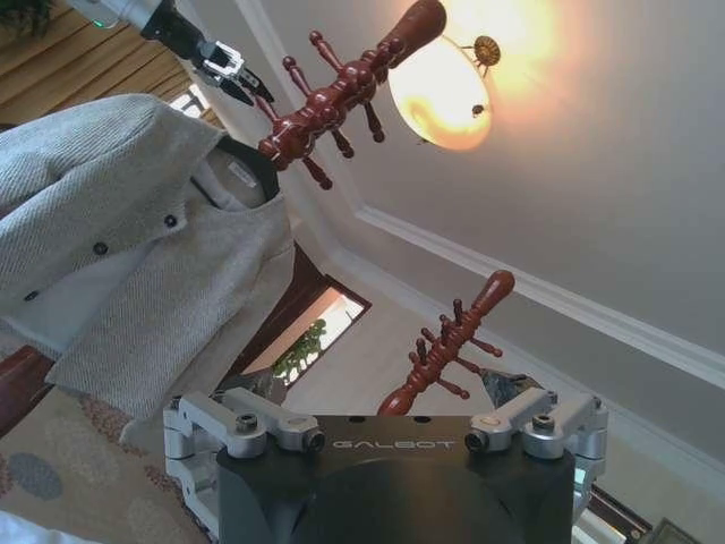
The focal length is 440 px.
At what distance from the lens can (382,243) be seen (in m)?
4.558

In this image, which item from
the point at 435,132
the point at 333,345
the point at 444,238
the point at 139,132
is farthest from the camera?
the point at 333,345

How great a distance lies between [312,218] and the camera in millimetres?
5472

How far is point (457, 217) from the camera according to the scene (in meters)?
3.335

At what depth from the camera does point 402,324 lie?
15.595 ft

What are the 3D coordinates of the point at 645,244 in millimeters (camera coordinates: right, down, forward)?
(1419, -155, 2172)

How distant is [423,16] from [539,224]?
78.59 inches

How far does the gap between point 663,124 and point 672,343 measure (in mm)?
1410

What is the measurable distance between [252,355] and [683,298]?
4.373m

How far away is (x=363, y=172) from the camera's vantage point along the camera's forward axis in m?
3.971

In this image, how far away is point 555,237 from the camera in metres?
2.658

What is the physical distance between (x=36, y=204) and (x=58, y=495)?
1794 mm

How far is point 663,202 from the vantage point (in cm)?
192.5

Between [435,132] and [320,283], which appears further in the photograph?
[320,283]

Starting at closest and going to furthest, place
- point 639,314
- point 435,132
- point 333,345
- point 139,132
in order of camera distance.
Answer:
1. point 139,132
2. point 435,132
3. point 639,314
4. point 333,345

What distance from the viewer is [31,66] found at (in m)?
3.842

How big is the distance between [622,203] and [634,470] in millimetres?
2078

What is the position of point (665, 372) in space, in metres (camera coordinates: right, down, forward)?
(1.803, 0.567, 2.574)

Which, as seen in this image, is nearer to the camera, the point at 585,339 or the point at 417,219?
the point at 585,339

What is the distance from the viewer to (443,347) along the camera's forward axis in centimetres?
145.5

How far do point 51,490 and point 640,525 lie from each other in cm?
331.6

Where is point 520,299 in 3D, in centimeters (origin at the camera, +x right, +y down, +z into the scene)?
(119.3, 17.8, 324.7)

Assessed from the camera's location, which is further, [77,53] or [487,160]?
[77,53]
